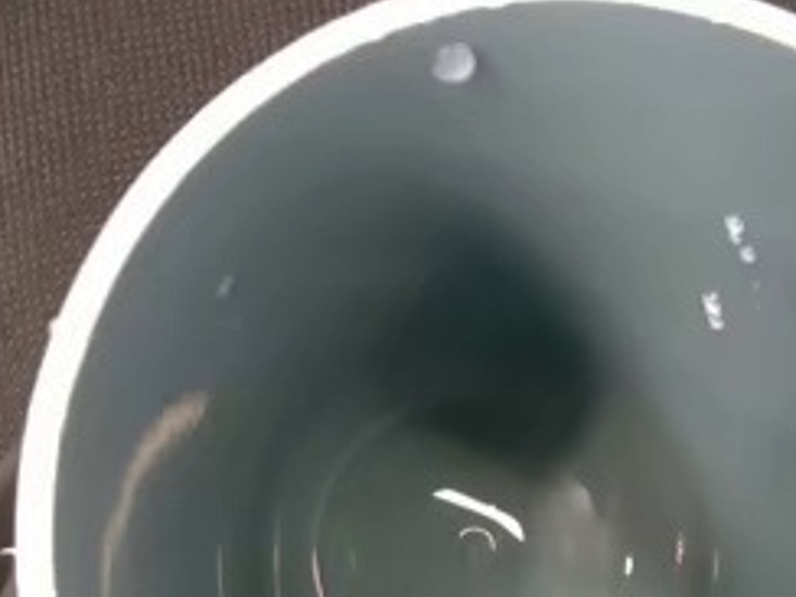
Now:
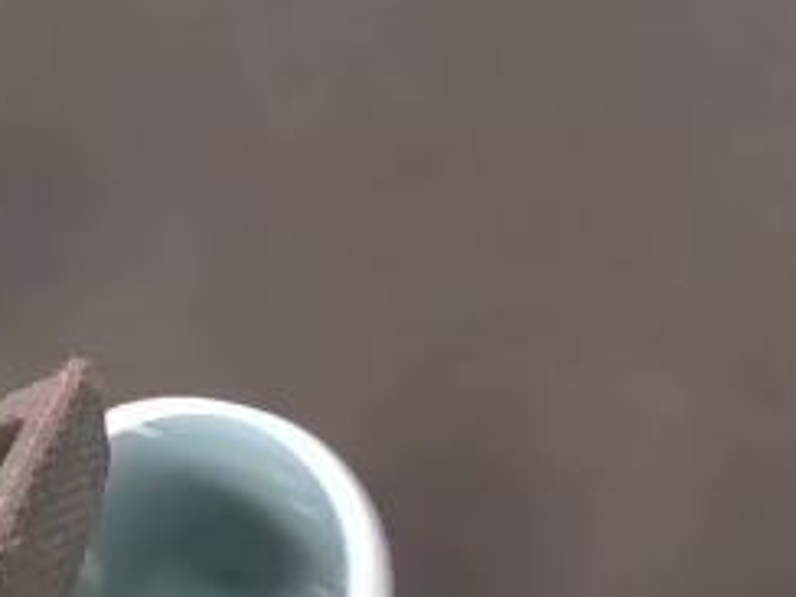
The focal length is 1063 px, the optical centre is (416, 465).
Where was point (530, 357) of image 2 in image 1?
out of view
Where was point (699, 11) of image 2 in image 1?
out of view
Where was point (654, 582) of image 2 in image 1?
out of view
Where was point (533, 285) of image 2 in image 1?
out of view
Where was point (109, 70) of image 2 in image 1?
out of view
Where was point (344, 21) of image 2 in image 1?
out of view
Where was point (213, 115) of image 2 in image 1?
out of view
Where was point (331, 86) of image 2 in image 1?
out of view
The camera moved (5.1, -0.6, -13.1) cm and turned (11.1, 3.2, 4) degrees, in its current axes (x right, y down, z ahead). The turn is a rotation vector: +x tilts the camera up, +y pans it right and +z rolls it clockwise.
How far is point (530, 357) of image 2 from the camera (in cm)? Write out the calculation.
In image 1: out of view, so can't triangulate
Depth ≈ 32.1 cm
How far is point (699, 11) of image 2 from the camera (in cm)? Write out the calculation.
In image 1: out of view, so can't triangulate
Depth ≈ 36.6 cm
